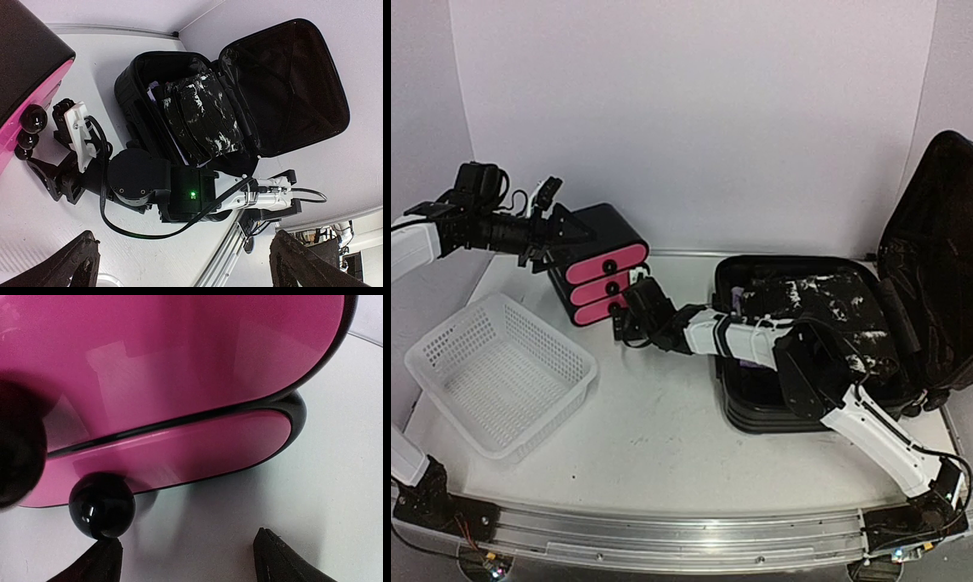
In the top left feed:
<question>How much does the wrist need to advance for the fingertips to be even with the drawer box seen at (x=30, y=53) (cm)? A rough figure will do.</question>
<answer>Close to 11 centimetres.</answer>
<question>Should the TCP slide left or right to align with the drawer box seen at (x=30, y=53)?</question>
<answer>My answer: left.</answer>
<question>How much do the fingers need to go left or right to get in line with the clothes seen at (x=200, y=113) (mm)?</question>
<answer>It comes to 36 millimetres to the right.</answer>
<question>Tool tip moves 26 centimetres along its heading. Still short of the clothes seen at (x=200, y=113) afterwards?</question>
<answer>Yep.</answer>
